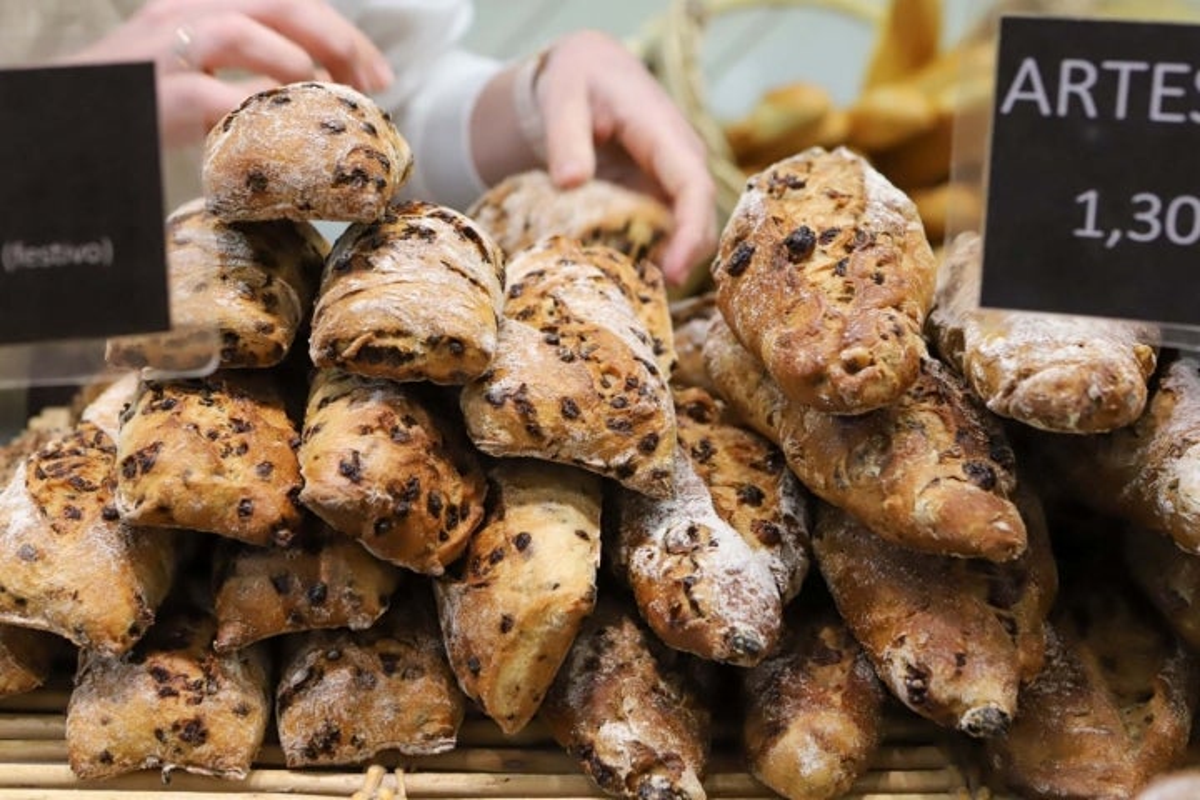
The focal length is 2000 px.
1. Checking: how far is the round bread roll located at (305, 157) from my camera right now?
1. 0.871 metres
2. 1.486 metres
1
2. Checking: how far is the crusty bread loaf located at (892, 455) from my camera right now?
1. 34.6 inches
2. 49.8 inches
1
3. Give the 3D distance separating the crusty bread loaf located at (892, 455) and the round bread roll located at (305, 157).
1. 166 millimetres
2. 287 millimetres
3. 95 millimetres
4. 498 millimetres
2
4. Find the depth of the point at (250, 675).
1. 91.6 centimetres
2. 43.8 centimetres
1
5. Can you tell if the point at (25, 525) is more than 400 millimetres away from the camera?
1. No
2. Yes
2
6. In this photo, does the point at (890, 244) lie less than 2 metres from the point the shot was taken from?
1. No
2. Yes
2
